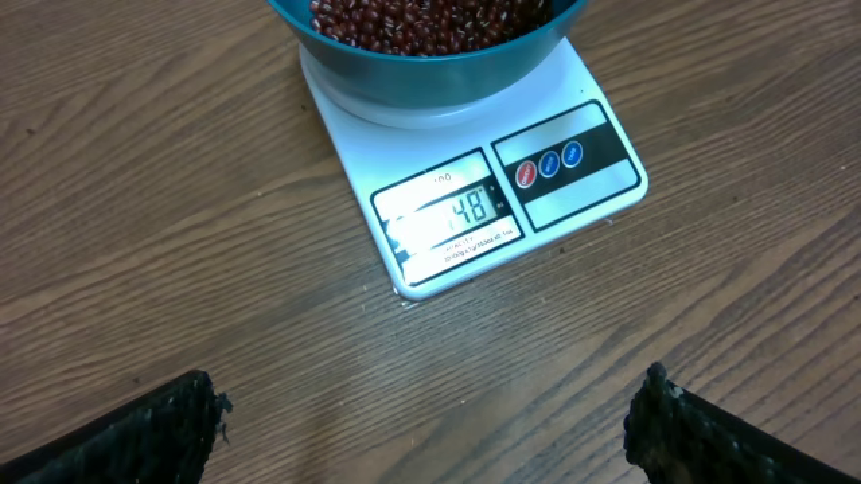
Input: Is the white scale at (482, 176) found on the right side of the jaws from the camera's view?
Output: Yes
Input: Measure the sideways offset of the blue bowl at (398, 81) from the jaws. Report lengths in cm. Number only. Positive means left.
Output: 1.3
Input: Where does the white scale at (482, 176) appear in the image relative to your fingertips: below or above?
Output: Above
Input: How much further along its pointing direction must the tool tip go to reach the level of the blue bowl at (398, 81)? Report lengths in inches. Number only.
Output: 4.8
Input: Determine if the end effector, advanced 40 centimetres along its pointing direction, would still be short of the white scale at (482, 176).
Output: No
